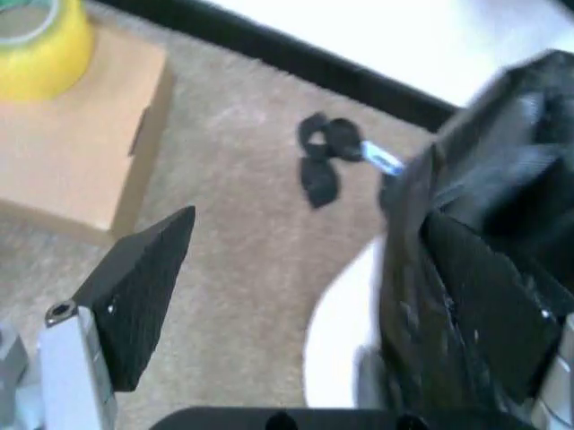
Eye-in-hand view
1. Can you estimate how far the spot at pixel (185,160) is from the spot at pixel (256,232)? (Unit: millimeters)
114 mm.
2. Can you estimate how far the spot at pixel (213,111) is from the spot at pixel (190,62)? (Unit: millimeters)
67 mm.
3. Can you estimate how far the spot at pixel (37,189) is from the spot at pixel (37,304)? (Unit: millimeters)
90 mm.
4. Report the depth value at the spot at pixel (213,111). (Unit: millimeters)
396 mm.
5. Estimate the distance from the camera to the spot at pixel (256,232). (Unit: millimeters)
368 mm.
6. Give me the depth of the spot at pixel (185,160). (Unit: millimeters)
369 mm.
